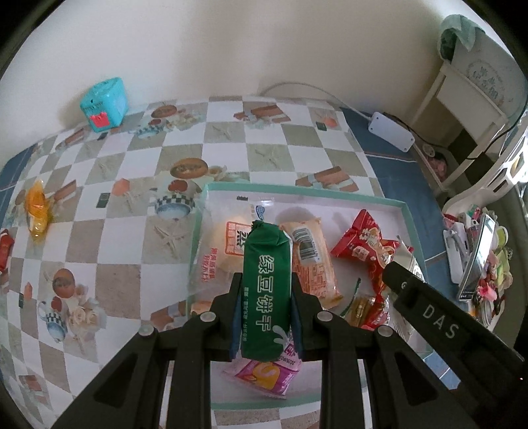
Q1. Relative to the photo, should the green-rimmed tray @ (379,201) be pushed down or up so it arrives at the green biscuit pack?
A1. Down.

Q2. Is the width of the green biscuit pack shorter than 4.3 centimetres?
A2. Yes.

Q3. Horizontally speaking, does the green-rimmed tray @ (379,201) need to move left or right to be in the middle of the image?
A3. Left.

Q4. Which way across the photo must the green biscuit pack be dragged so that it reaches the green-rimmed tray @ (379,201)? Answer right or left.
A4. Right.

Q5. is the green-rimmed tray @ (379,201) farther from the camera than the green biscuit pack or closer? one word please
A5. Farther.

